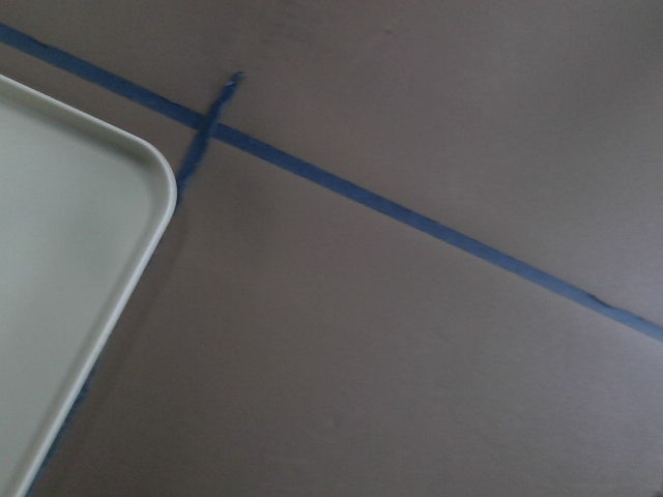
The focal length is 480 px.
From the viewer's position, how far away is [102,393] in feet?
0.856

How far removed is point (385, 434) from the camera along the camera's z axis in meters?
0.299

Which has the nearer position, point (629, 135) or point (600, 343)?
point (600, 343)

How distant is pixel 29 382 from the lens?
0.821 feet

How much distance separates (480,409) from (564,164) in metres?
0.184

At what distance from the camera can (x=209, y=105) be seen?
29.0 centimetres

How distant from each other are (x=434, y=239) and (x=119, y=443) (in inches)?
8.74

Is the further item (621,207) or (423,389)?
(621,207)

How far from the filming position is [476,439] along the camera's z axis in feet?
1.028

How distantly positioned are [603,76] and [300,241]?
267 millimetres

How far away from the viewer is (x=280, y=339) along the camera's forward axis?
0.944ft

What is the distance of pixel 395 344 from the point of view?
1.001 ft

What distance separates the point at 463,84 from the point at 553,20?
0.315 ft

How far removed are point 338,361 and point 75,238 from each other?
16.5cm

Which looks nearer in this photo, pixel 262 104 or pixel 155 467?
pixel 155 467

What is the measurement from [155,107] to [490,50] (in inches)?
9.09

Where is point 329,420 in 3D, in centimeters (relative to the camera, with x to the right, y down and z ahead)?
(-0.1, 10.2, 29.1)

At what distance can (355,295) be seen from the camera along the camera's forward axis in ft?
0.988

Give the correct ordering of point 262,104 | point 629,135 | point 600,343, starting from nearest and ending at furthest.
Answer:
point 262,104
point 600,343
point 629,135

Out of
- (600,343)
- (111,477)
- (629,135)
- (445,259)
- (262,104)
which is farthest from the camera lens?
(629,135)

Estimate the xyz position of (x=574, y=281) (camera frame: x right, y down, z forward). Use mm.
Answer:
(172, 21, 342)

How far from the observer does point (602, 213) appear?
0.353m

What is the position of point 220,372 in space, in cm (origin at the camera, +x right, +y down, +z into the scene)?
(-6.4, 7.0, 27.7)
